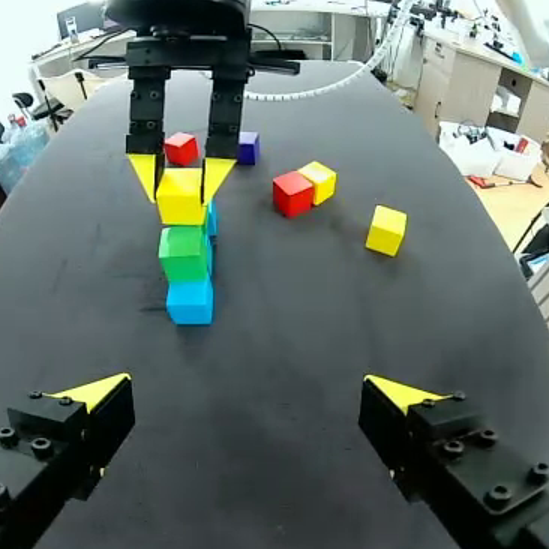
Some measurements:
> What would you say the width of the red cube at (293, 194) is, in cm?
roughly 3.9 centimetres
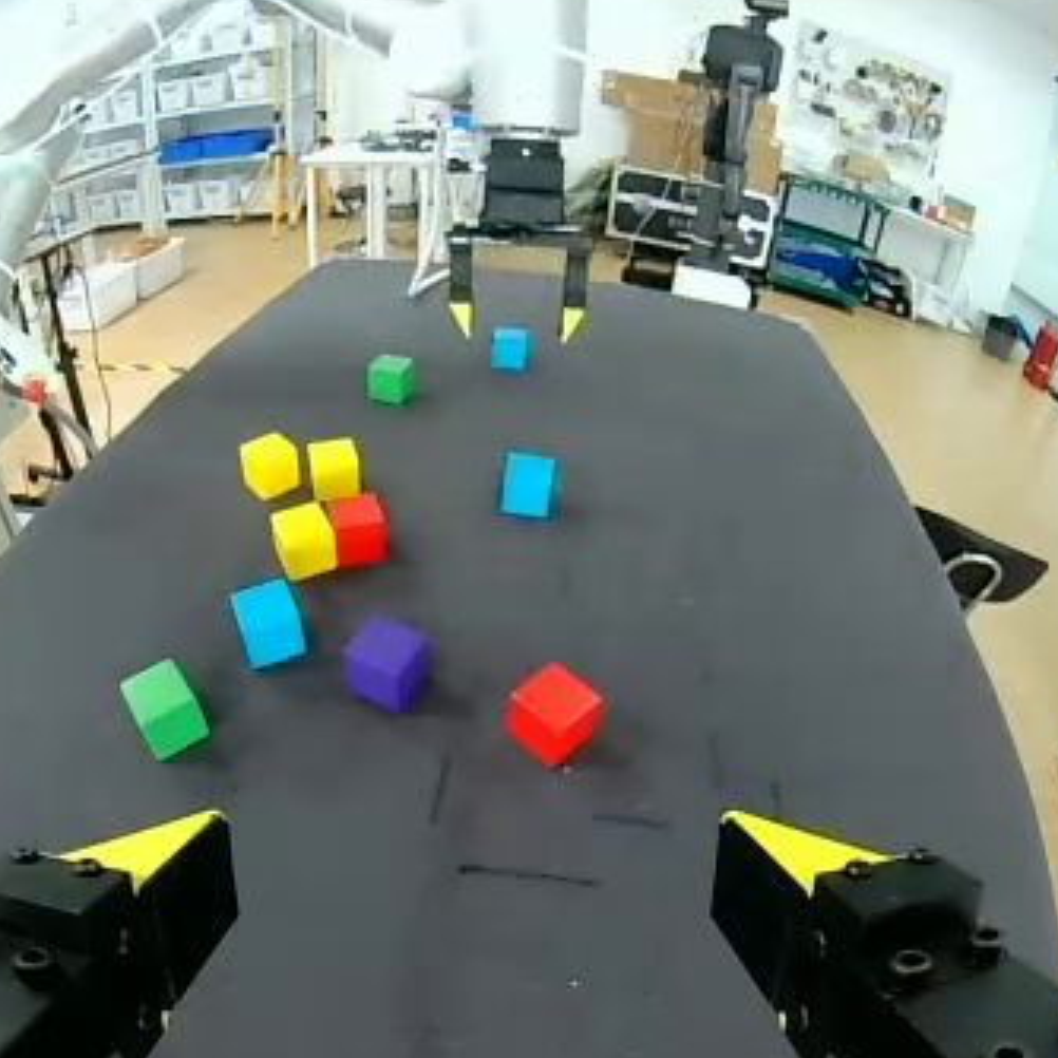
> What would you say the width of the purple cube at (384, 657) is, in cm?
roughly 3.9 centimetres
